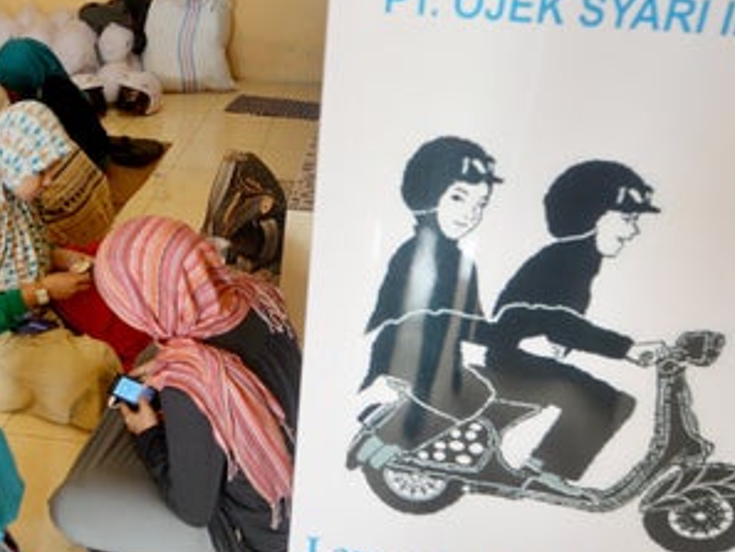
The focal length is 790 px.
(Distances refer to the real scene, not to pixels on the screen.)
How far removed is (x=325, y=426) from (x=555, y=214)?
1.32 feet

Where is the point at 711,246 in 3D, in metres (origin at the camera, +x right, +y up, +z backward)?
(0.37, 0.03, -0.95)

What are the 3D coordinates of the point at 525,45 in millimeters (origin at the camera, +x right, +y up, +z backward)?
(154, 237, -846)

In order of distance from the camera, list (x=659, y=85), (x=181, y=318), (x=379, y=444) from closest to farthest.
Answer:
1. (x=659, y=85)
2. (x=379, y=444)
3. (x=181, y=318)

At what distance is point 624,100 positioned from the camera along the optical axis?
2.88 ft

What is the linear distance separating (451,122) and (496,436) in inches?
16.5

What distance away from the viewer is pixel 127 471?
1.73m

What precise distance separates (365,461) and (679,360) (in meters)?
0.40

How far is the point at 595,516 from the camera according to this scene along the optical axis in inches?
44.3

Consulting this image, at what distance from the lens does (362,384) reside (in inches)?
40.8

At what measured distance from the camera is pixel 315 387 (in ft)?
3.41

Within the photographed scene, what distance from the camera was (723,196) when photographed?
3.04 ft

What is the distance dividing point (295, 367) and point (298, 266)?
0.55m

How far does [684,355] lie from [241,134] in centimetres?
369

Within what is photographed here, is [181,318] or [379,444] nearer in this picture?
[379,444]

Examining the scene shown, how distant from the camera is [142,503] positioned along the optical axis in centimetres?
170

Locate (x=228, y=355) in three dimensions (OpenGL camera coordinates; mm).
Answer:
(-280, -155, -1525)

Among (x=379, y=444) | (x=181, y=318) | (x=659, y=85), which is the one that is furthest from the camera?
(x=181, y=318)

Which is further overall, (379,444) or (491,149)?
(379,444)

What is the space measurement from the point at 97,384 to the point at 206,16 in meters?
3.38

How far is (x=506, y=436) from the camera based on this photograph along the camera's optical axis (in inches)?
41.9

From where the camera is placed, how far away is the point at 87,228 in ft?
9.44
